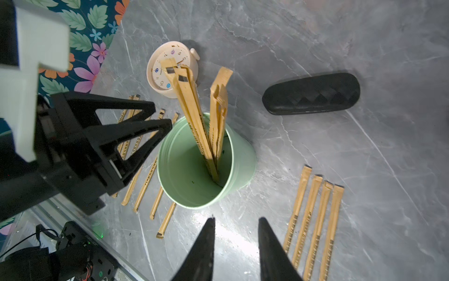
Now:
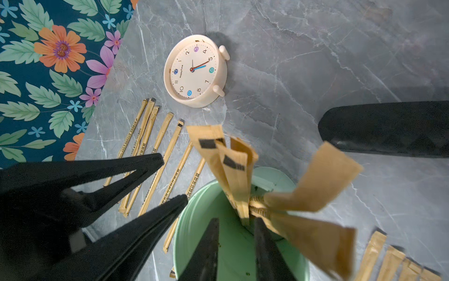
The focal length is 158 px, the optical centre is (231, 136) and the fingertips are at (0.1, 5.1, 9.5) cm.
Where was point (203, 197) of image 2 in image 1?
[177, 138]
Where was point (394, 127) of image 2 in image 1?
[304, 91]
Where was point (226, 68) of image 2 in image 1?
[197, 66]
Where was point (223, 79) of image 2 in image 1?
[195, 74]
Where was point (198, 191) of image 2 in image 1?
[175, 128]
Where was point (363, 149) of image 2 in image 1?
[289, 109]
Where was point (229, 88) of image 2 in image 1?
[200, 81]
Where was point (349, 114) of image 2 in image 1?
[279, 87]
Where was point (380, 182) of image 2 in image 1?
[305, 134]
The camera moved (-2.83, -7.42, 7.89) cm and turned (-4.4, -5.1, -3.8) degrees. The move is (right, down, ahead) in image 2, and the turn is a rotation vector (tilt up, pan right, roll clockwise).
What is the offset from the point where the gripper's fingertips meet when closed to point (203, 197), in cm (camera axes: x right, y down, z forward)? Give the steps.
Match in image 1: (177, 138)
Lens distortion: small
Without the rotation = (177, 138) rotated by (4.4, 5.1, 3.8) degrees = (193, 123)
Shift in y = 123 - 197 = -74 px
Pixels from centre = 123 - 136 = -13 px
Depth = (focal length * move down - pixels from centre * move ahead) / shift = (158 * (-7.42) - (-13) * 7.89) / (-74) = (-1172.36 - (-102.57)) / (-74) = -1069.79 / (-74) = 14.5 cm
Right of the camera ~ -2.6 cm
Down from the camera ~ 5.2 cm
Offset = (right, down, depth) - fingertips = (-2.6, 5.2, 14.5) - (0.1, 5.1, 9.5) = (-2.7, 0.1, 5.0) cm
Between the fingers? no
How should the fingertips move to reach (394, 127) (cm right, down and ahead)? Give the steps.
Match in image 1: (304, 91)
Lens distortion: small
Without the rotation = (304, 91) rotated by (4.4, 5.1, 3.8) degrees = (327, 81)
Shift in x = 327 - 394 = -67 px
Pixels from centre = 327 - 231 = 96 px
Depth = (focal length * move right - pixels from centre * move ahead) / shift = (158 * (-2.83) - 96 * 7.89) / (-67) = (-447.14 - 757.44) / (-67) = -1204.58 / (-67) = 18.0 cm
Right of the camera ~ 18.7 cm
Down from the camera ~ -0.9 cm
Offset = (right, down, depth) - fingertips = (18.7, -0.9, 18.0) - (0.1, 5.1, 9.5) = (18.6, -6.0, 8.5) cm
Between the fingers? no
